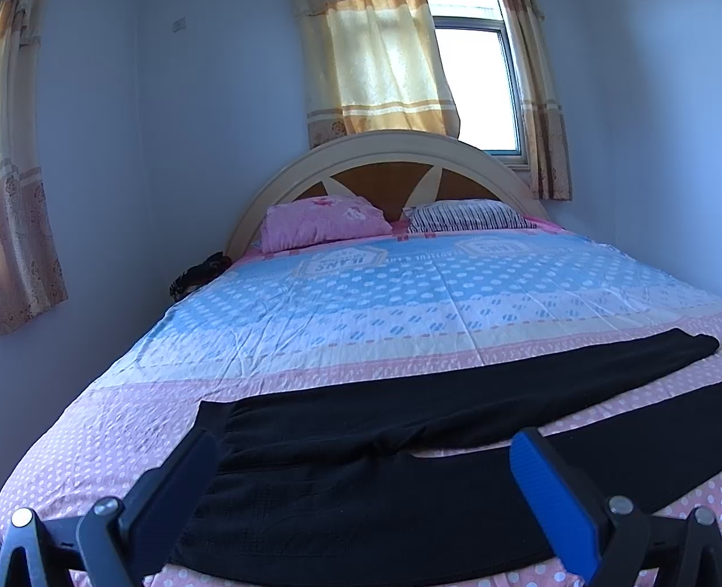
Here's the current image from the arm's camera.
the pants at pixel x=372, y=490 distance from the spot at pixel x=579, y=245 (m) = 1.23
the spot at pixel x=579, y=245 vs the spot at pixel x=614, y=181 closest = spot at pixel x=579, y=245
range to the pants at pixel x=372, y=490 (m) = 0.29
the spot at pixel x=129, y=217 camera distance (m) = 1.63
